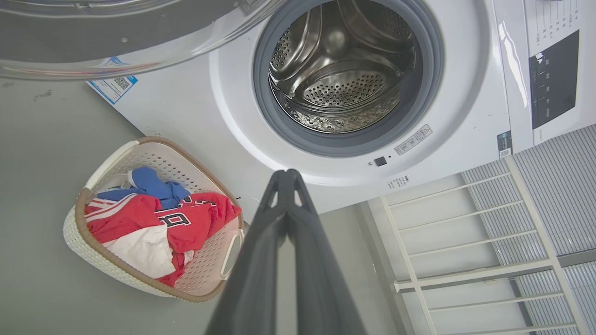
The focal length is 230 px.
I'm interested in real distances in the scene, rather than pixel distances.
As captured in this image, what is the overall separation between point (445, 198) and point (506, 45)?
1.446m

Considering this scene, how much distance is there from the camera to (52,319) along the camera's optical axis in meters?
0.337

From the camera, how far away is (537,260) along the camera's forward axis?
117.0cm

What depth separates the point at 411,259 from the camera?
5.193ft

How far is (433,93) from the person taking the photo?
420 millimetres

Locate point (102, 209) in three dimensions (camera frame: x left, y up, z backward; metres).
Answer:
(0.327, -0.082, -0.375)

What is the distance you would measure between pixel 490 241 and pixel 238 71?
1.693 meters

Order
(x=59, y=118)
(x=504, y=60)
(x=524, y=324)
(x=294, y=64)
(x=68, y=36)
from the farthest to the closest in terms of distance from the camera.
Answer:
(x=524, y=324)
(x=294, y=64)
(x=59, y=118)
(x=504, y=60)
(x=68, y=36)

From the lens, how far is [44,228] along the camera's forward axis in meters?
0.368

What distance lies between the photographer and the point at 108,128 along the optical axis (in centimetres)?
51.4

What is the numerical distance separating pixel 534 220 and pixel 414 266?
74.1 centimetres

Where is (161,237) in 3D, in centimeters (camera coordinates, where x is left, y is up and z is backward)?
(24.1, -13.8, -40.4)

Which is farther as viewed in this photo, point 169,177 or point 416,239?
point 416,239

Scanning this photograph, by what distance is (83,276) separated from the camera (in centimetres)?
39.2

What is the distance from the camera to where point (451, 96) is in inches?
16.38

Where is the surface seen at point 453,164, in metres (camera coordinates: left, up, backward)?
(-0.344, -0.009, -0.491)

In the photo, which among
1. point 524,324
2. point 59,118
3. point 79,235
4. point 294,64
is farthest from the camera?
point 524,324

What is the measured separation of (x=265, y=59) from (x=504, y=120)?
1.529ft

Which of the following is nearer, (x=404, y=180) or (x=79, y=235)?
(x=79, y=235)

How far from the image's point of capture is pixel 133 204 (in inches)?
15.51

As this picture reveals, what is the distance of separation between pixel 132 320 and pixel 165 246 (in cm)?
16.3

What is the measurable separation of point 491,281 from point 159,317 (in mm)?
1731
